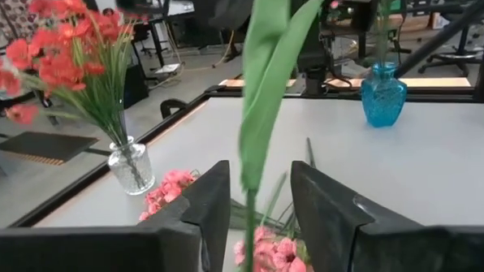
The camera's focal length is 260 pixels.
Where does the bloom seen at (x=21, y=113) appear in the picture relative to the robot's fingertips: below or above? In the picture, the bloom seen at (x=21, y=113) is above the robot's fingertips.
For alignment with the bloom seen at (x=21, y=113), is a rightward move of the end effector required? No.
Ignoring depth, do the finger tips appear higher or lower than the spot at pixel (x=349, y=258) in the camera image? The finger tips are higher in the camera image.
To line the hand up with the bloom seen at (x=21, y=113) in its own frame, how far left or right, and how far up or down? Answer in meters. Shift 0.269 meters left and 0.034 meters down.
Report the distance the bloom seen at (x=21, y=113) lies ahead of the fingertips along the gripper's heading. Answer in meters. The bloom seen at (x=21, y=113) is 0.202 meters ahead.
